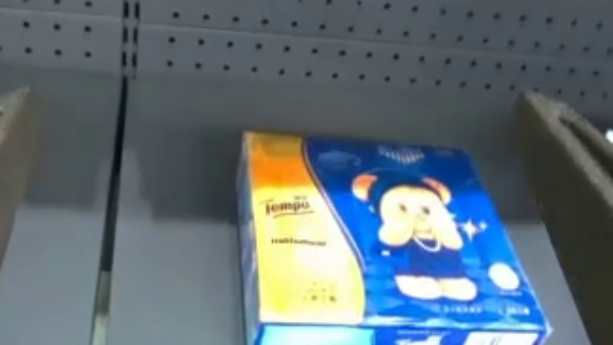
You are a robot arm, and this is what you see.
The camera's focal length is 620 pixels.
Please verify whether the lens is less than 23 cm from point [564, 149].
yes
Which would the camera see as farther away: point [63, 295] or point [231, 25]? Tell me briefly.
My answer is point [231, 25].
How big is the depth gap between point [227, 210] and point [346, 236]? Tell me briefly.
It's 6.0 cm deeper.
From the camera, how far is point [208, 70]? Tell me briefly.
The depth is 51.6 cm.
